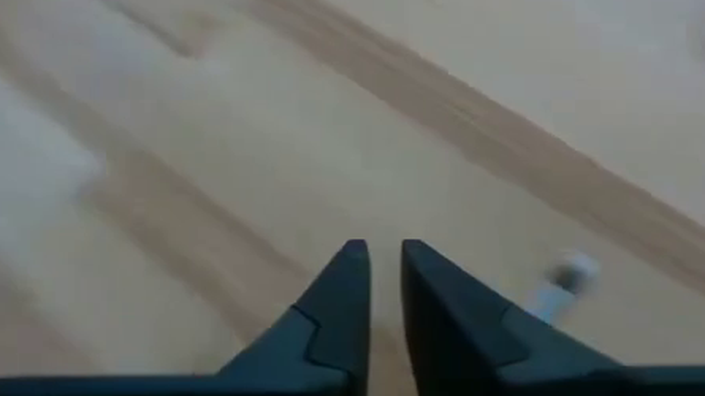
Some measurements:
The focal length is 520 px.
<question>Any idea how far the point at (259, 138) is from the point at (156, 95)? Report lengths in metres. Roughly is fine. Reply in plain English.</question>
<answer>Going straight from the point at (259, 138) to the point at (156, 95) covers 0.04 metres.</answer>
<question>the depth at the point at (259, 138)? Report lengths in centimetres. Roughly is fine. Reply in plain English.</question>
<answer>Seen from the camera, the point at (259, 138) lies at a depth of 16 centimetres.</answer>
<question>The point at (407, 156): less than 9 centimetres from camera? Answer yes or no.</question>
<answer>No.</answer>
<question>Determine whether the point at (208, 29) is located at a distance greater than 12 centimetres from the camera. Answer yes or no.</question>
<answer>Yes.</answer>
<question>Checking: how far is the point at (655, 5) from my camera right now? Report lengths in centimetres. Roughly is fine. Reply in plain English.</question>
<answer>From the lens, the point at (655, 5) is about 15 centimetres away.</answer>
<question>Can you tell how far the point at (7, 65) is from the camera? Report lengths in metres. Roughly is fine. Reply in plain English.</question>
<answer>Along the camera's viewing axis, the point at (7, 65) is 0.18 metres out.</answer>
